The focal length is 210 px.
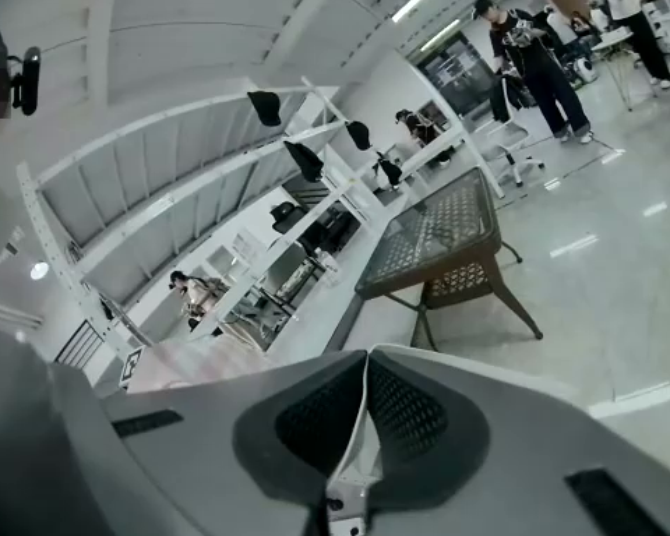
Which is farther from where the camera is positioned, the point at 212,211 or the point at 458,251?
the point at 212,211

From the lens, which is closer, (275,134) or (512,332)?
(512,332)

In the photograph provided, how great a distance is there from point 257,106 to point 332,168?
0.999 meters

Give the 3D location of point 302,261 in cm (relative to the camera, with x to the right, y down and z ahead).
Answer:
(-27.4, -5.1, 177.6)

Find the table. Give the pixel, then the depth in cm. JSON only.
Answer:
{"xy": [437, 240], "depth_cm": 68.1}

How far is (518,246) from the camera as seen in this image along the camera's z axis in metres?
1.021

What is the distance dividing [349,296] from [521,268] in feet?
3.222

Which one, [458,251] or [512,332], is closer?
[458,251]

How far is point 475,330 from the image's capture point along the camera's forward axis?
0.929 metres

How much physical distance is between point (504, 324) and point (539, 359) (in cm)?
26.2

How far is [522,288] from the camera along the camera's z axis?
84.2 centimetres

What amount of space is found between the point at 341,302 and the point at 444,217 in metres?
0.627

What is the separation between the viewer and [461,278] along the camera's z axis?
87.4 cm

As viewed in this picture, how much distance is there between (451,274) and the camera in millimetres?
951

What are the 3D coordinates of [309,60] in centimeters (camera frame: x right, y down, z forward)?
(-38.1, -223.6, 173.5)

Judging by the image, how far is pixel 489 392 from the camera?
0.195 ft

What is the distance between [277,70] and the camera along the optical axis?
168.3 centimetres

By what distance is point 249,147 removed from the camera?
4.672 feet
